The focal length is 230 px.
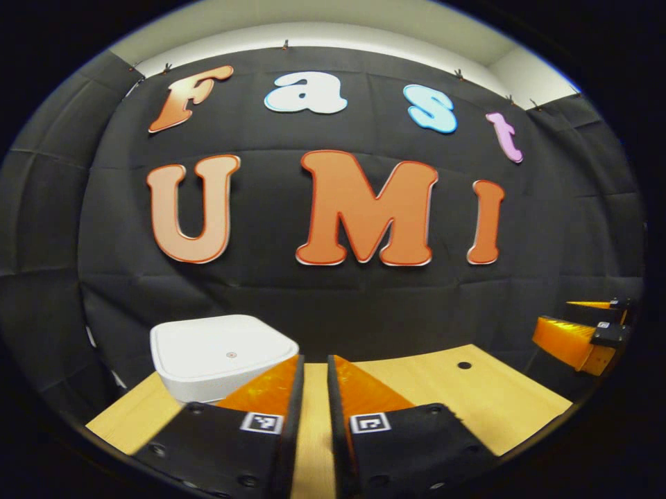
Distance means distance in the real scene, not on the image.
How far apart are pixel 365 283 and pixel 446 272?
0.256 m

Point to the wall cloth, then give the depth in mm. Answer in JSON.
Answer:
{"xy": [375, 111], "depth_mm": 540}

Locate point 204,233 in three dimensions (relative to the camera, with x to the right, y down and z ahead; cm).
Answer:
(-33.4, -5.0, 50.9)

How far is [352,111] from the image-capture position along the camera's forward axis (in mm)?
533

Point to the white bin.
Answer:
(220,355)

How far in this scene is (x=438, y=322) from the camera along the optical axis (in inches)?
24.48

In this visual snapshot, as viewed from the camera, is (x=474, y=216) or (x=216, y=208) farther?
(x=474, y=216)

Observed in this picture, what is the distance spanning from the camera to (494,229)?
0.586 meters

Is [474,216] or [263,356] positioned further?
[474,216]

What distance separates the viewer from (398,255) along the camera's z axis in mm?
552

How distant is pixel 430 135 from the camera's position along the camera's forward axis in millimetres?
558

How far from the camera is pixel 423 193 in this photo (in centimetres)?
54.0

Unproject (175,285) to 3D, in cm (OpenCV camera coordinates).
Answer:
(-45.2, 11.8, 51.4)

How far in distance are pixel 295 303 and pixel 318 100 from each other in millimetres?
668

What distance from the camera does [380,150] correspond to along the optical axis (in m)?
0.537

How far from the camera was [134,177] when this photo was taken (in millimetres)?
464

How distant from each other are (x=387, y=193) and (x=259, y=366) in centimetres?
49.5

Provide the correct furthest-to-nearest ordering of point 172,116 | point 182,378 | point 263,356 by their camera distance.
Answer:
point 172,116
point 263,356
point 182,378

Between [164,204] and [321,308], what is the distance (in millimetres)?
561
